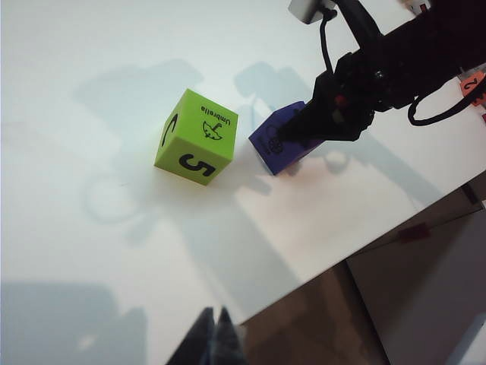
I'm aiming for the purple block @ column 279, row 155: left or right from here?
right

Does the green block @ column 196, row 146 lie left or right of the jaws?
left

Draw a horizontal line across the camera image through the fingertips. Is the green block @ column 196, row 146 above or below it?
above

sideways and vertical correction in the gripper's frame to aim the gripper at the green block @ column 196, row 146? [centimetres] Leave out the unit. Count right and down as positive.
(-3.3, 2.3)

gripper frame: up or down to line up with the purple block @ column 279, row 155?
down

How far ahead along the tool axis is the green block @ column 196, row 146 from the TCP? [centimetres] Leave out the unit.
17.9

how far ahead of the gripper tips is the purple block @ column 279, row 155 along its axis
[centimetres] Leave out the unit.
26.0

